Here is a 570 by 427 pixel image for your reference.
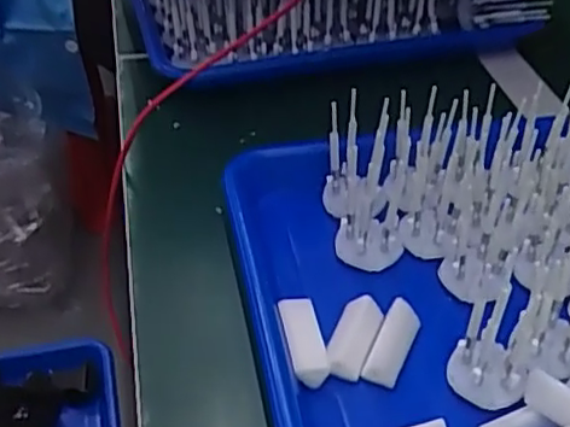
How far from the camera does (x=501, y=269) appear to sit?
41.1 centimetres

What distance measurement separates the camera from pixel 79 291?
1.31 m

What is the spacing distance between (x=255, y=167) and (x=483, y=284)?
0.517 ft

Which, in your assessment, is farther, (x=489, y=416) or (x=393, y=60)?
(x=393, y=60)

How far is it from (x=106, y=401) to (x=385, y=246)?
0.44 metres

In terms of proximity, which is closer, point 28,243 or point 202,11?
point 202,11

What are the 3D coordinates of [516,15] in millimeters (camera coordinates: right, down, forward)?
(194, -167, 628)

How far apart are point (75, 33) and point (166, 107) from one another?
0.66 metres

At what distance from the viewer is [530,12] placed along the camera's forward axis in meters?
0.63

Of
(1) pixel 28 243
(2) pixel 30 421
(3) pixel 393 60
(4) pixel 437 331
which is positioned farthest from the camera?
(1) pixel 28 243

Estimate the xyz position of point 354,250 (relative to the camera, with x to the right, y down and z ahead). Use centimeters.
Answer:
(4.0, 2.1, 43.4)

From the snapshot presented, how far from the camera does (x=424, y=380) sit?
38.0cm

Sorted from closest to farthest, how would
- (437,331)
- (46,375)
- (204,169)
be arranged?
(437,331) → (204,169) → (46,375)

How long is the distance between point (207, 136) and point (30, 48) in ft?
2.49

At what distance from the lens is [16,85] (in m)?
1.18

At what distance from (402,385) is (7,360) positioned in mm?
539

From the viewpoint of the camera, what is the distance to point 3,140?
3.844 ft

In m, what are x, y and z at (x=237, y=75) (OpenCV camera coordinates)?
(-0.036, -0.104, 0.572)

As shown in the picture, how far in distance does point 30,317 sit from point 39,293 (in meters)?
0.05

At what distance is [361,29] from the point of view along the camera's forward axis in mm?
612

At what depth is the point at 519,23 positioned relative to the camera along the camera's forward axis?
0.63m

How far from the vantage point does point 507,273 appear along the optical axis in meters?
0.41
